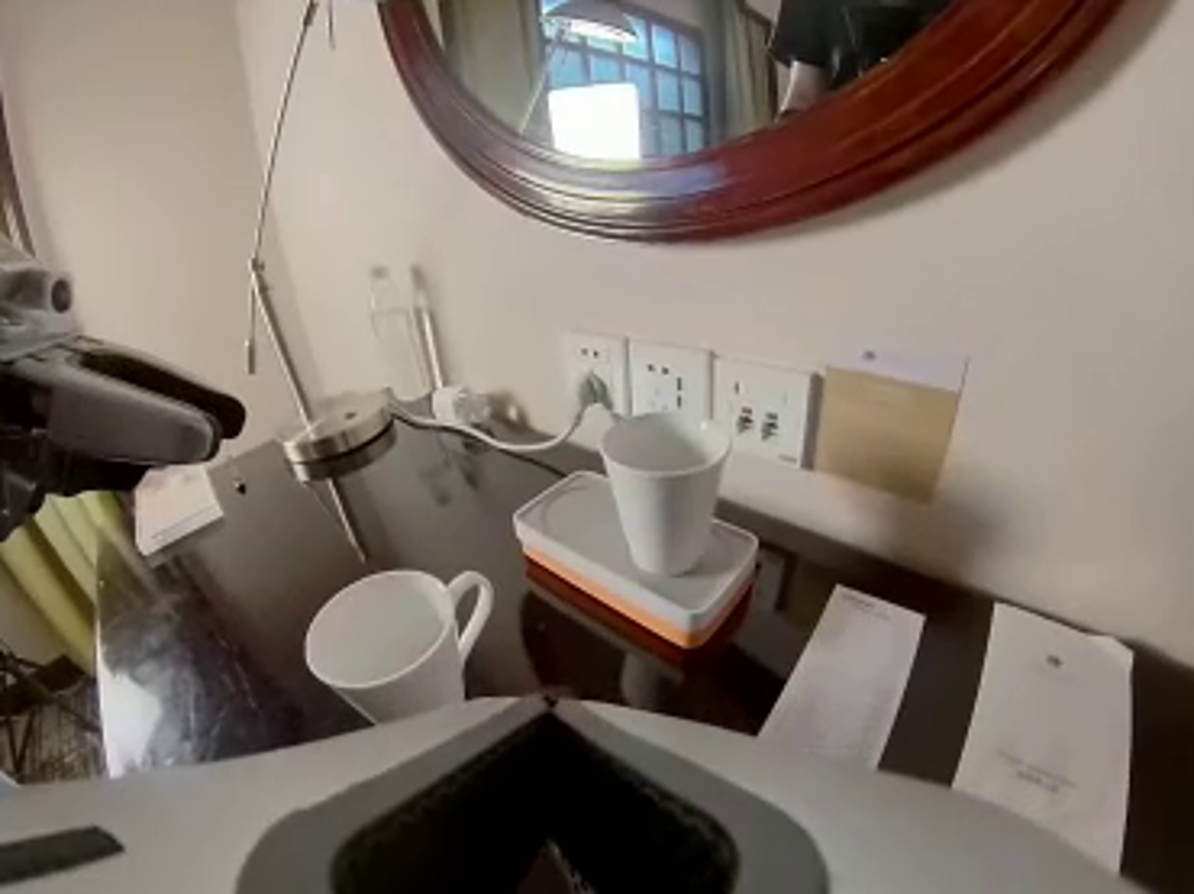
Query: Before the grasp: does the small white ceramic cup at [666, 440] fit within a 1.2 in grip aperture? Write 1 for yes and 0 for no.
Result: 0
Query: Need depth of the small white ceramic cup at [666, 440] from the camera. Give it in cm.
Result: 34.0 cm
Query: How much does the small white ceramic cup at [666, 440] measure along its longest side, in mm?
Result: 111 mm
